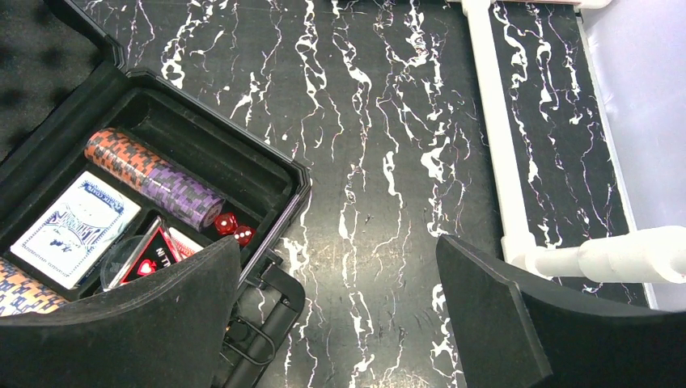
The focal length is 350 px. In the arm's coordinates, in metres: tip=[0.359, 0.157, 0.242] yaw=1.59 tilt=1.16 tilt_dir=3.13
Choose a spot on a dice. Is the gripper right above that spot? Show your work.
Dice: pixel (225, 221)
Going straight down, the gripper lands at: (322, 277)
Error right in the picture ≈ -0.097 m
Error up in the picture ≈ 0.051 m
Picture right, in the arm's axes = (cos(yaw), sin(yaw)) = (cos(1.59), sin(1.59)) = (-0.019, 1.000)
Picture up, in the arm's axes = (-sin(yaw), cos(yaw)) = (-1.000, -0.019)
Move = error right * picture right + error up * picture up = -0.097 * (-0.019, 1.000) + 0.051 * (-1.000, -0.019) = (-0.049, -0.098) m
New position = tip + move = (0.359, 0.157) + (-0.049, -0.098) = (0.310, 0.059) m
Distance to move = sqrt((-0.049)^2 + (-0.098)^2) = 0.110 m
Lined up (within 0.02 m)? 0.110 >= 0.02, so no
